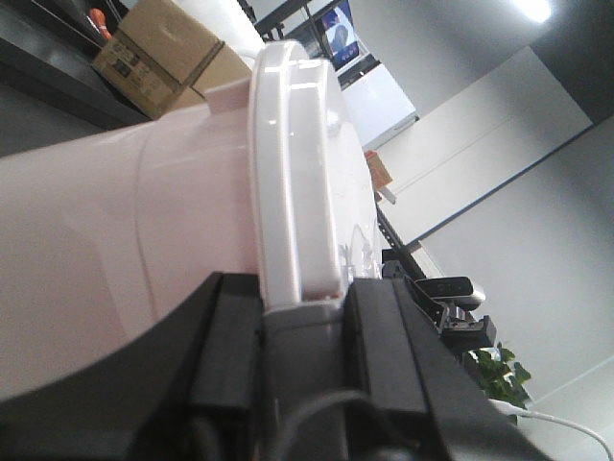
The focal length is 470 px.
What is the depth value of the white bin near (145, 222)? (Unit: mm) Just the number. 135
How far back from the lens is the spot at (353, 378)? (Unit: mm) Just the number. 84
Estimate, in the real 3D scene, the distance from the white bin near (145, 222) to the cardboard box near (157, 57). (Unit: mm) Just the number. 1031
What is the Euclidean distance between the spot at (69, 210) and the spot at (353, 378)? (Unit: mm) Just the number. 102
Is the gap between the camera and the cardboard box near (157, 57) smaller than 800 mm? no
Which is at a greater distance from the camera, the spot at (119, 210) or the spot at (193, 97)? spot at (193, 97)
